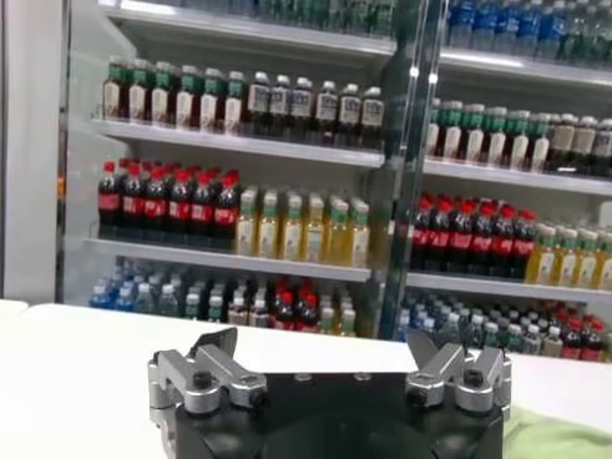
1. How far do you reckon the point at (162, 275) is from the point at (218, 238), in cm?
25.4 centimetres
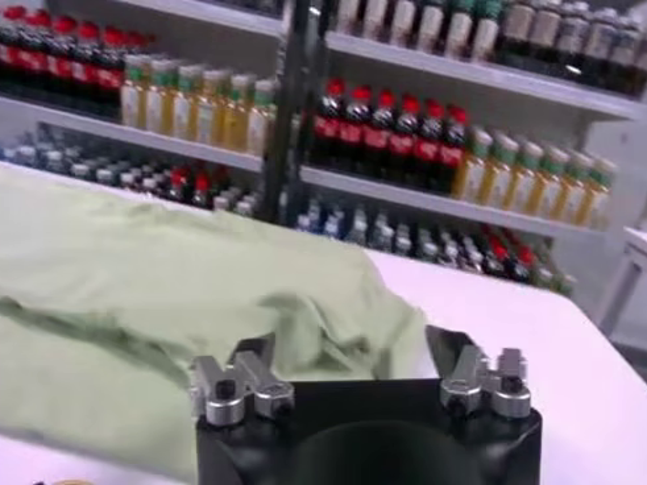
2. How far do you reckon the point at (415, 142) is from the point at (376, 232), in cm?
28.0 centimetres
